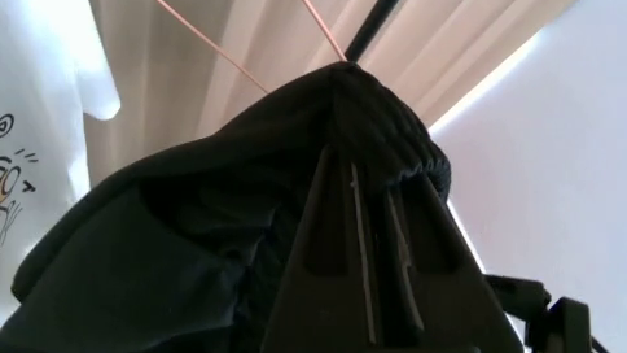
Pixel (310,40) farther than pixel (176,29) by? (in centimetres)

12.7 centimeters

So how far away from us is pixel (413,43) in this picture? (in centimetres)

105.5 centimeters

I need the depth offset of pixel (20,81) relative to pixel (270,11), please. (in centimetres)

-34.9 centimeters

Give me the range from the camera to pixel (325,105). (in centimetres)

12.3 centimeters

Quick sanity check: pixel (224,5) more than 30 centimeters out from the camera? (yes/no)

Yes

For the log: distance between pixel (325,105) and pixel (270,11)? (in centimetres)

75.5 centimeters

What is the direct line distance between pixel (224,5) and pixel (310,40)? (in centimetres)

22.1 centimeters

